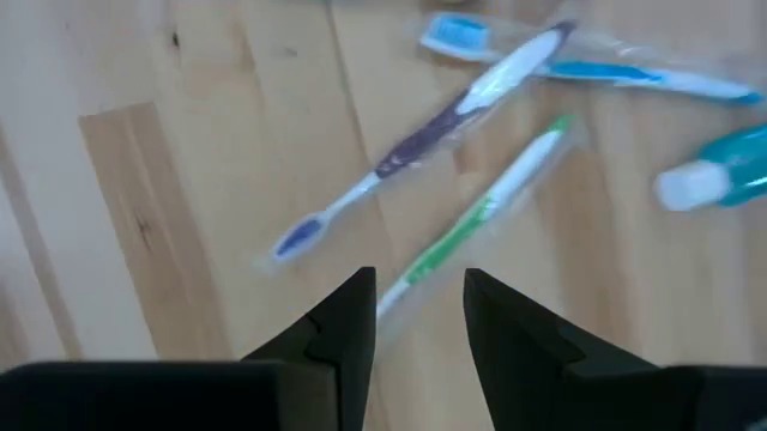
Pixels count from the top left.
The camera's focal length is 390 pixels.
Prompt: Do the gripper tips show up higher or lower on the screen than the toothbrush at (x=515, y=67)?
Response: lower

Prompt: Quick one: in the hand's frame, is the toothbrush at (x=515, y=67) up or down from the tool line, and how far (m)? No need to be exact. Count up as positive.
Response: 0.06

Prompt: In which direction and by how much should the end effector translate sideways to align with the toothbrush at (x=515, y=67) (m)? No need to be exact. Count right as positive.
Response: 0.06

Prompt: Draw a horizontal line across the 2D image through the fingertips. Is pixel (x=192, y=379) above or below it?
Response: below

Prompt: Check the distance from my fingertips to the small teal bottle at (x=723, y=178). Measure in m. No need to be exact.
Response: 0.19

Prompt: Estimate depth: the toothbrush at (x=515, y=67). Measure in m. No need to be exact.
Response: 0.20

